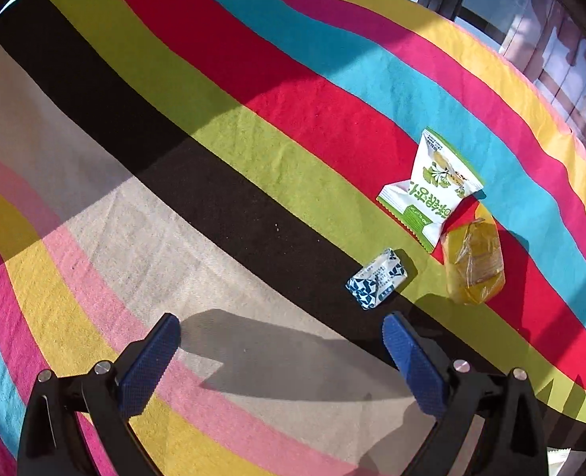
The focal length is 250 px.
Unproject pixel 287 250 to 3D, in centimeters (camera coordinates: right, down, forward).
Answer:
(-0.3, 0.7, 14.0)

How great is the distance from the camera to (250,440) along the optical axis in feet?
0.279

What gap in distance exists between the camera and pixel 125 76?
108mm

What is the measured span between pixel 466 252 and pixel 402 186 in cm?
6.3

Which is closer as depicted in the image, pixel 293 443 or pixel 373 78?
pixel 293 443

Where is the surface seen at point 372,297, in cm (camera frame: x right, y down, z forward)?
(4.4, 3.2, 12.6)

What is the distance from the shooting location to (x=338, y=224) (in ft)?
0.496

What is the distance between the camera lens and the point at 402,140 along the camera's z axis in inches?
6.45

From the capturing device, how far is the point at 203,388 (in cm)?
9.4

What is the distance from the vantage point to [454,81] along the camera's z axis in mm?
147

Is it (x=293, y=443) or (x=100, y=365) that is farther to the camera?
(x=293, y=443)

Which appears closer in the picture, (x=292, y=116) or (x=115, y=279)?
(x=115, y=279)

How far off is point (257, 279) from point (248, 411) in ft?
0.231

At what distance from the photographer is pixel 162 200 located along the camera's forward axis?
0.138m

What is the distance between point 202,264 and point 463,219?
19.3 centimetres

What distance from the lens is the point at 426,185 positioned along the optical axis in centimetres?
14.1

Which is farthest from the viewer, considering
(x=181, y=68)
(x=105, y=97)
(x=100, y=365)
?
(x=181, y=68)

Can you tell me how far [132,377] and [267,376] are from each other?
0.066 m

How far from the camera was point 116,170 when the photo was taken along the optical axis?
12.8cm

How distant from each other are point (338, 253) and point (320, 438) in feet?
0.349

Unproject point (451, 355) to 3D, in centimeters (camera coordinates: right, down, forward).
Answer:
(11.0, 7.9, 12.8)

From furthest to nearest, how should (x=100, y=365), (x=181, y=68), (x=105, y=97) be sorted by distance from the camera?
(x=181, y=68), (x=105, y=97), (x=100, y=365)
